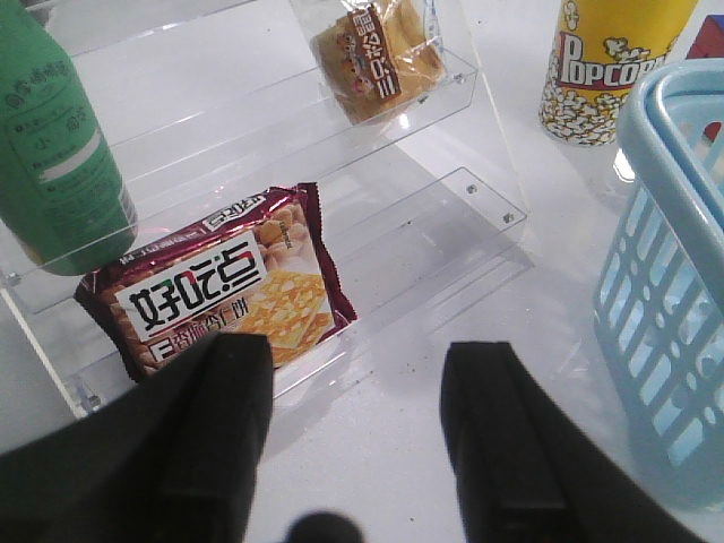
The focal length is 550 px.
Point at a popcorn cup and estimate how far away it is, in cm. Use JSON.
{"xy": [609, 42], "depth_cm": 47.1}
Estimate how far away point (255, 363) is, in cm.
10.5
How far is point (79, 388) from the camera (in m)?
0.382
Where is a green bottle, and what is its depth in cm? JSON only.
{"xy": [66, 206], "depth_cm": 28.9}
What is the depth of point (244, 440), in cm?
8.9
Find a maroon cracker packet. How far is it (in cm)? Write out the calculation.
Position in the image: (252, 270)
Edges: (119, 350), (326, 251)
Apparent size = √((326 - 119)² + (350 - 251)²) = 229 px
True size ≈ 13.4 cm
Distance = focal length × true size / apparent size = 550 × 13.4 / 229 = 32.2 cm
